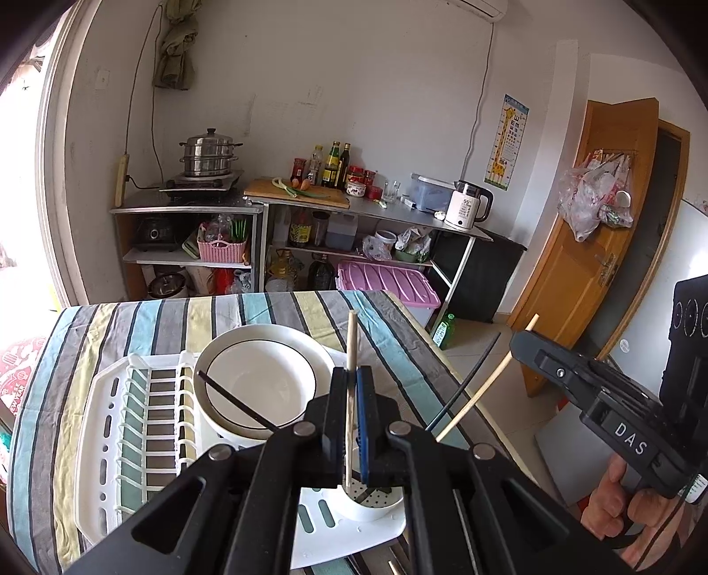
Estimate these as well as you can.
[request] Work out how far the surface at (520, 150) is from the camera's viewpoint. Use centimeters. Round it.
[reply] Roughly 141 centimeters.
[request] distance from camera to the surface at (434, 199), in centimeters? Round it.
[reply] Approximately 134 centimeters.
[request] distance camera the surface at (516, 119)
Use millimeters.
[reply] Depth: 1273 millimeters.
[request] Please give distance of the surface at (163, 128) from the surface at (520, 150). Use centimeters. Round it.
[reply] Just about 227 centimeters.
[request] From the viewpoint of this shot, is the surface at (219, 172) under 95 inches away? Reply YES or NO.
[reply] YES
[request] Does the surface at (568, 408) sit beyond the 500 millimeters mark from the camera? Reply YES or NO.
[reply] YES
